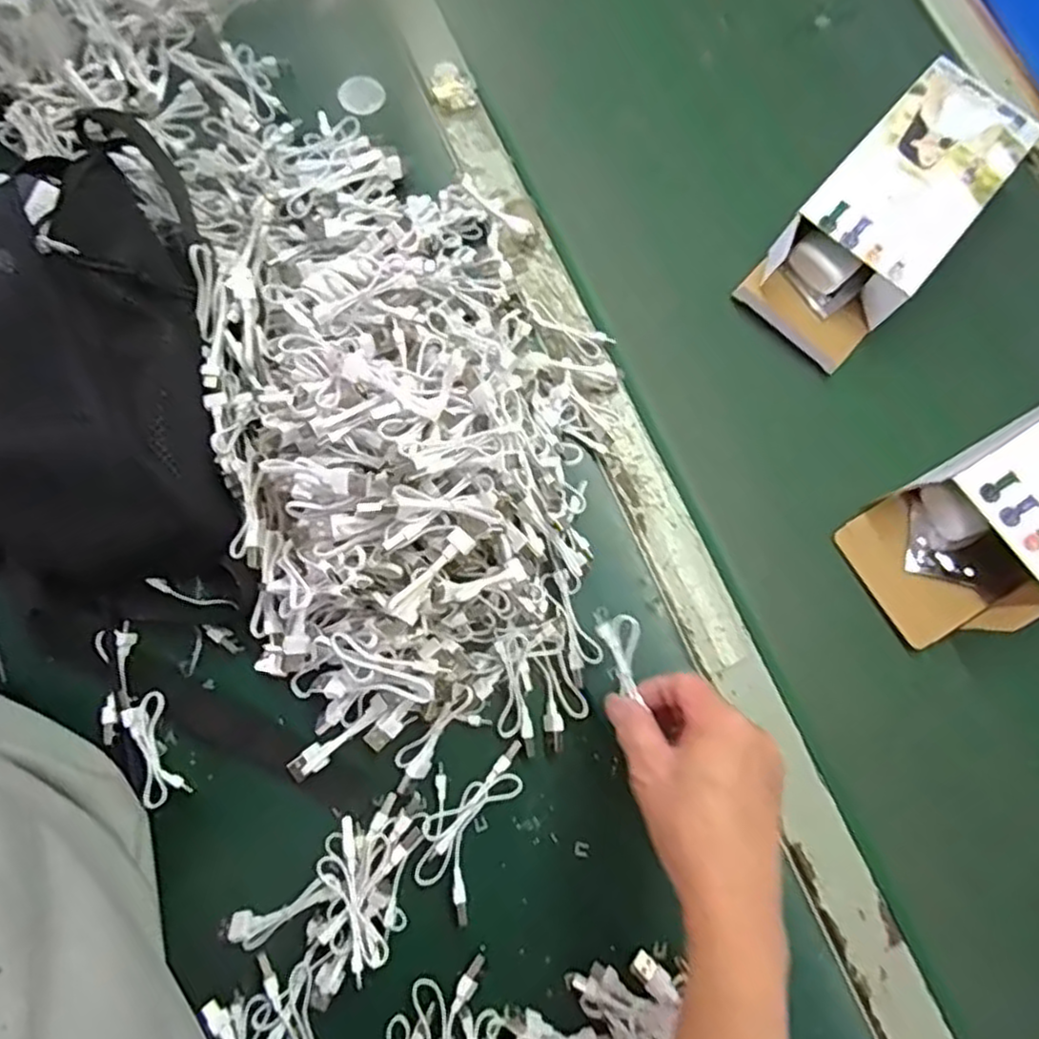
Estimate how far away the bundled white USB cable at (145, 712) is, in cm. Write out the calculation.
Edges: (106, 629), (160, 807)
Real size ≈ 11.2 cm
Apparent size = √((160 − 106)² + (807 − 629)²) = 186 px
Focal length ≈ 700 px
Distance = focal length × real size ÷ apparent size = 700 × 11.2 ÷ 186 = 42.2 cm
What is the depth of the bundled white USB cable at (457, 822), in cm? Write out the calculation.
Edges: (519, 744), (452, 904)
Real size ≈ 10.4 cm
Apparent size = √((519 − 452)² + (904 − 744)²) = 173 px
Distance = focal length × real size ÷ apparent size = 700 × 10.4 ÷ 173 = 42.1 cm
